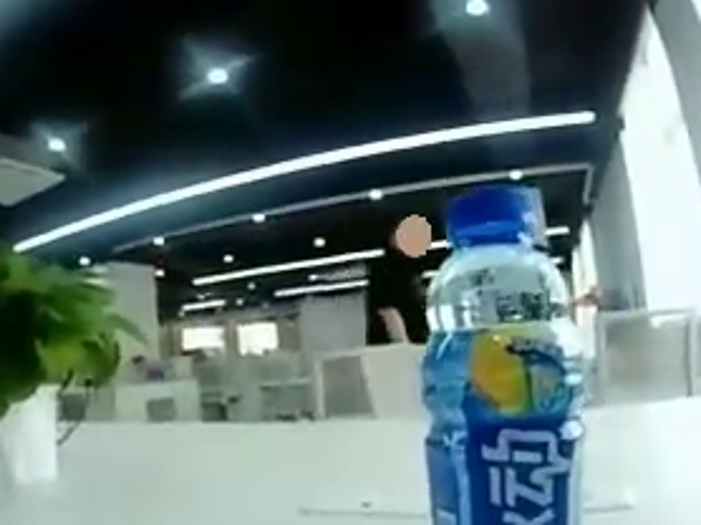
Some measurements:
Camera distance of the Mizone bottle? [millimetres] 187
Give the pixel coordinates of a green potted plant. [6, 347]
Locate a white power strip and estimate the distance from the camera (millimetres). can't see any white power strip
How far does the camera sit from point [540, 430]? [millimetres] 185
